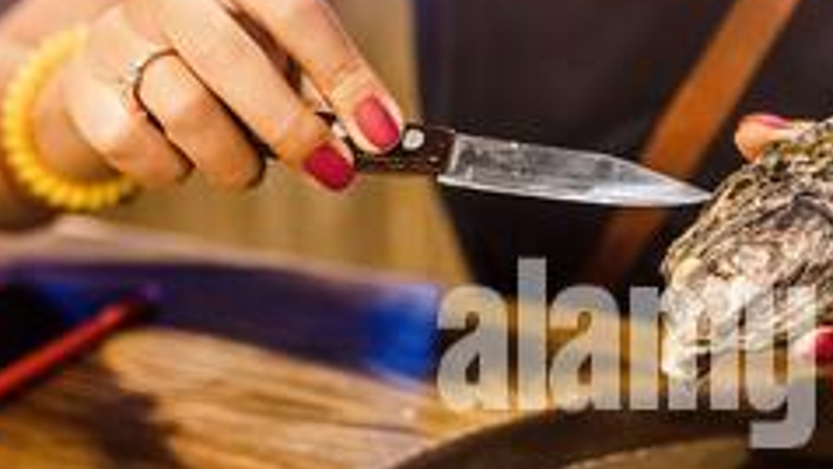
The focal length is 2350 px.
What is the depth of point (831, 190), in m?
0.59
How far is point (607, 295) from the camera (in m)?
0.78
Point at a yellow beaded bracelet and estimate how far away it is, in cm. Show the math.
Pixel: (26, 138)
Edges: (26, 61), (71, 211)
Apparent size = √((71 − 26)² + (211 − 61)²) = 157 px
Real size ≈ 5.2 cm
Distance = focal length × real size ÷ apparent size = 2350 × 5.2 ÷ 157 = 77.8 cm
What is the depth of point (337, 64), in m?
0.61
